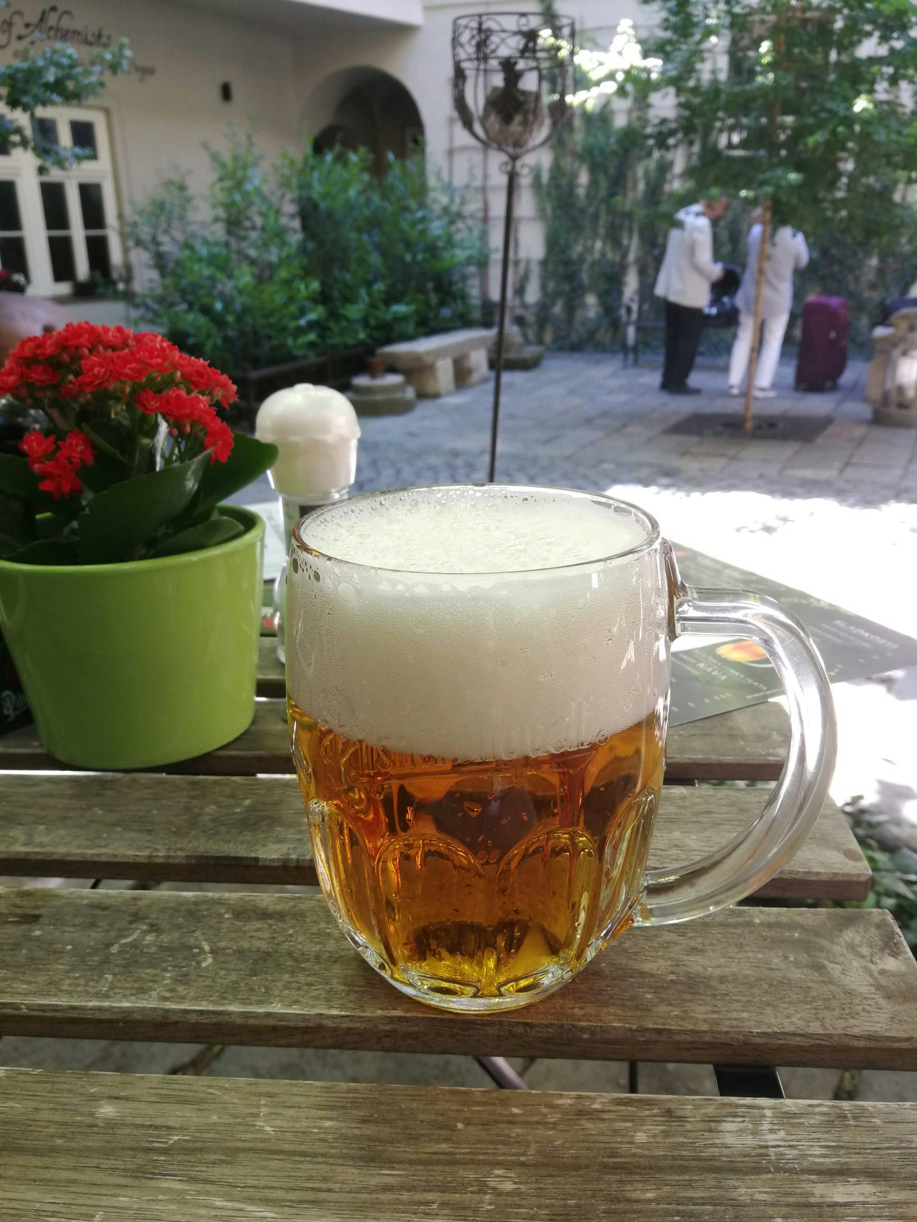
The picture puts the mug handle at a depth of 0.380 m.
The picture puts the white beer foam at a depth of 0.362 m.
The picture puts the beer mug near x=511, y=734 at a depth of 0.365 m.
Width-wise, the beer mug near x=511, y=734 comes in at 0.135 m.
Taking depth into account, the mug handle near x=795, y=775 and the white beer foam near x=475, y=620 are 0.095 m apart.
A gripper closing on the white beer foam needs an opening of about 0.096 m.
